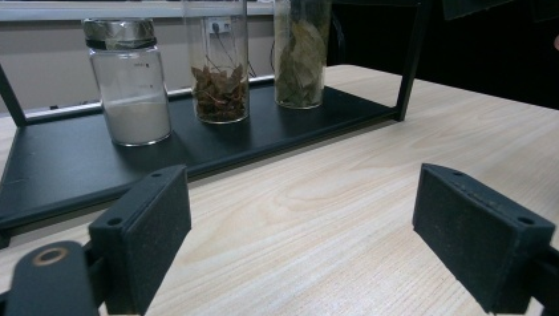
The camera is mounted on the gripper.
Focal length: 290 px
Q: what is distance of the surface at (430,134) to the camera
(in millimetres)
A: About 324 millimetres from the camera.
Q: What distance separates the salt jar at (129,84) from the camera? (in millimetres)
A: I'd estimate 241 millimetres.
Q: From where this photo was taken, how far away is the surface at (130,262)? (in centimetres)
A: It's about 6.7 centimetres away.
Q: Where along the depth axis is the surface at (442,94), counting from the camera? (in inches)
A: Close to 18.3 inches.
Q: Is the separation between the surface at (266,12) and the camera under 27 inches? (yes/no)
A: No.
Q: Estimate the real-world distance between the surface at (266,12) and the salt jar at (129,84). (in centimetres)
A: Approximately 160.1 centimetres.
